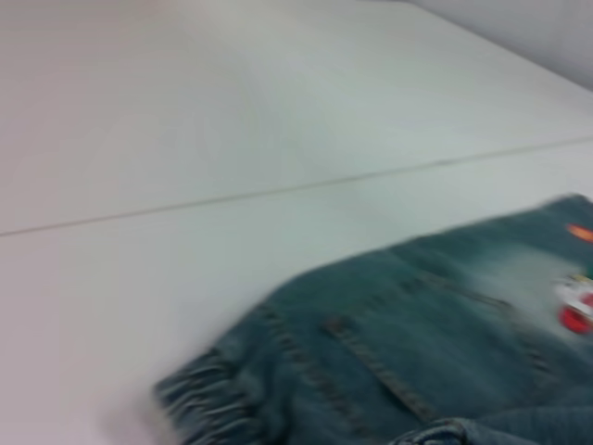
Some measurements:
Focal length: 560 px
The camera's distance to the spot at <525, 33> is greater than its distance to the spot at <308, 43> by 16.0 cm.
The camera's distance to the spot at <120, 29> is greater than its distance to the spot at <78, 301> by 42.1 cm.
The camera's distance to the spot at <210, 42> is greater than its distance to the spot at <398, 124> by 11.5 cm.
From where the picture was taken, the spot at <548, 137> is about 74.4 cm away.
